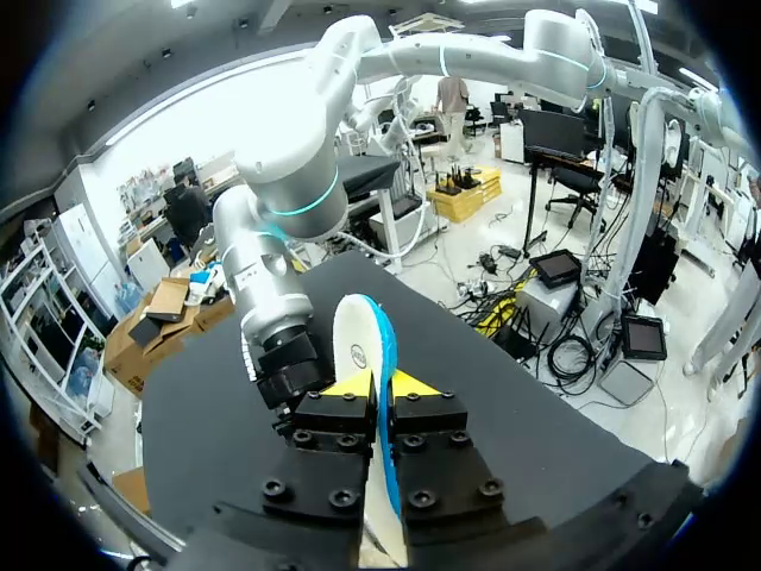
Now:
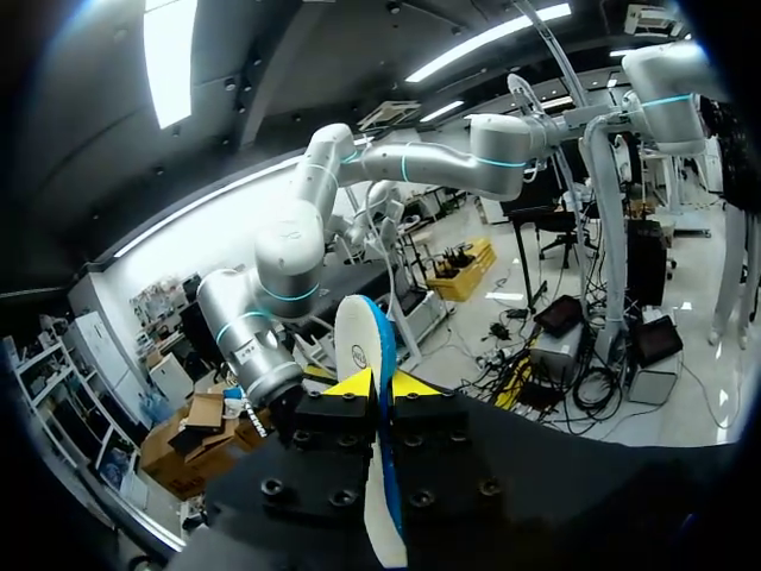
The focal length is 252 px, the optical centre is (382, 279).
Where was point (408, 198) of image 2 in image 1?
[426, 111]
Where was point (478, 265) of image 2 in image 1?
[481, 193]
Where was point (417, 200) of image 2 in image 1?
[435, 116]
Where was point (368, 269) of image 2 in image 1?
[366, 161]
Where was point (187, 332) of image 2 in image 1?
[170, 216]
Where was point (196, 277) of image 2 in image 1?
[188, 160]
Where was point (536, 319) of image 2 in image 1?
[532, 261]
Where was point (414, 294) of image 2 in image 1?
[409, 200]
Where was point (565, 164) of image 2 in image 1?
[610, 119]
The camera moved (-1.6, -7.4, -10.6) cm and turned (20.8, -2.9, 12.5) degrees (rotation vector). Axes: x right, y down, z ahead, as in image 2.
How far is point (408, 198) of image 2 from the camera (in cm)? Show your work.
Same point in image 1: (426, 111)
Lens distortion: too large to triangulate
Depth by eye: about 597.7 cm
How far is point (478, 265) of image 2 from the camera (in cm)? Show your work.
Same point in image 1: (481, 193)
Lens distortion: too large to triangulate
Depth by eye: about 244.3 cm
